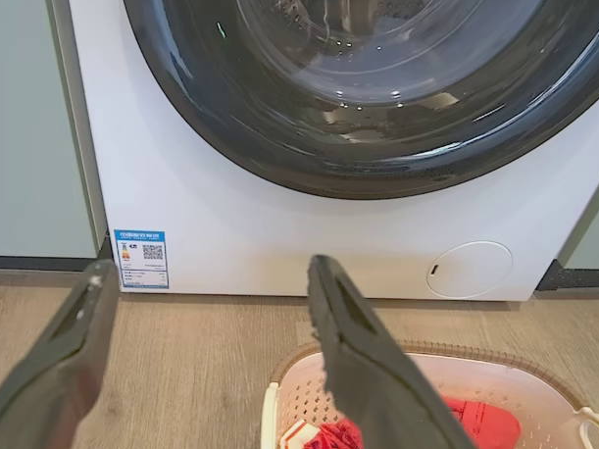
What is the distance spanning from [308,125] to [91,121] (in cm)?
23.4

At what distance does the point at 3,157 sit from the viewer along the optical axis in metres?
0.523

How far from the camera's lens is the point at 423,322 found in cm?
74.0

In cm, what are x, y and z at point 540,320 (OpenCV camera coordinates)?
(35.5, 14.2, 77.4)

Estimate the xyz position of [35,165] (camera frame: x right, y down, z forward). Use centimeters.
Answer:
(-31.5, -7.1, 53.6)

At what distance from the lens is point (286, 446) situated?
0.488m

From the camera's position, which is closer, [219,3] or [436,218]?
[219,3]

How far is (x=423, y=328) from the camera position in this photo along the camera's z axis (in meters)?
0.729

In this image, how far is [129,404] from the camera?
57.5cm

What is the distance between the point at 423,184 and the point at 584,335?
40.9 cm

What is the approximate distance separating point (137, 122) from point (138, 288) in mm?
273

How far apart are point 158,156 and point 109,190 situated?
0.082 metres

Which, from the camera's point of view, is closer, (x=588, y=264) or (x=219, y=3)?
(x=219, y=3)

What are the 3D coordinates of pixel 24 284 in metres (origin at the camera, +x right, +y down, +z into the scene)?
(-0.430, 0.096, 0.702)

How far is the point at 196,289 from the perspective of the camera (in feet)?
2.243

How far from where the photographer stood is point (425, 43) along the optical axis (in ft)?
1.648

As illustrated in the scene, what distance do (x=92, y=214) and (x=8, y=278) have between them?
24.9 cm

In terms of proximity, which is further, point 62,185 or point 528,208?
point 528,208

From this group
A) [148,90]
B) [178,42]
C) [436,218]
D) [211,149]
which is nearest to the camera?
[178,42]

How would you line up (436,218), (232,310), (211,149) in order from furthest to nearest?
(232,310)
(436,218)
(211,149)

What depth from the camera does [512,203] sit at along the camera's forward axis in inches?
24.66

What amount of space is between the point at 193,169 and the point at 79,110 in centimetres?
14.2

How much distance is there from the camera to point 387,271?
686mm
